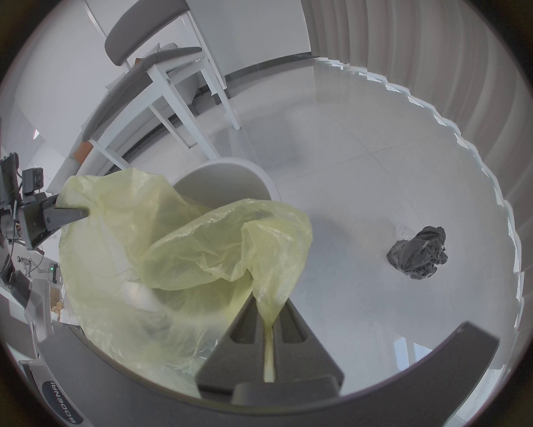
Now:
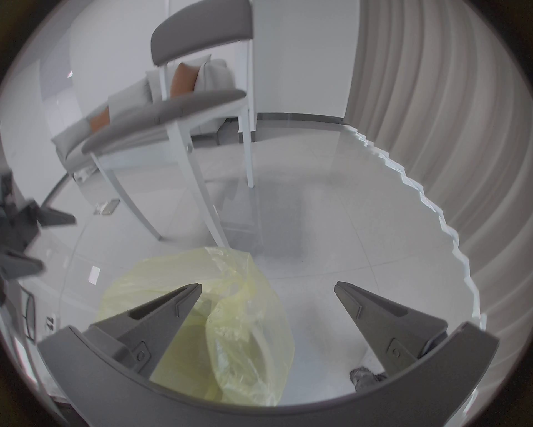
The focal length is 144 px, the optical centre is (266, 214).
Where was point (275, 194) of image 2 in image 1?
[262, 125]
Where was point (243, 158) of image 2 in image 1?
[223, 111]
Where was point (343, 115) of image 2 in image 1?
[310, 49]
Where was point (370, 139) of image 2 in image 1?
[344, 61]
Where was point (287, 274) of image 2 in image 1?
[290, 177]
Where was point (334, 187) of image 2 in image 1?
[316, 104]
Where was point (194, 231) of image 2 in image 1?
hidden
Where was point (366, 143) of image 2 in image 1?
[342, 66]
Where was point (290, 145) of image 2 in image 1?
[265, 88]
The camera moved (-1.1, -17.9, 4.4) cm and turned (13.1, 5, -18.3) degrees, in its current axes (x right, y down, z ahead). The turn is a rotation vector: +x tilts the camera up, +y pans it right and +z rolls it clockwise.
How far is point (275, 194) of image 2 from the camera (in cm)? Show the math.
Same point in image 1: (262, 125)
Lens distortion: too large to triangulate
Depth by eye ≈ 68.8 cm
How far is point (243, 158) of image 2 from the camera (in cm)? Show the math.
Same point in image 1: (223, 111)
Lens distortion: too large to triangulate
Depth by eye ≈ 94.3 cm
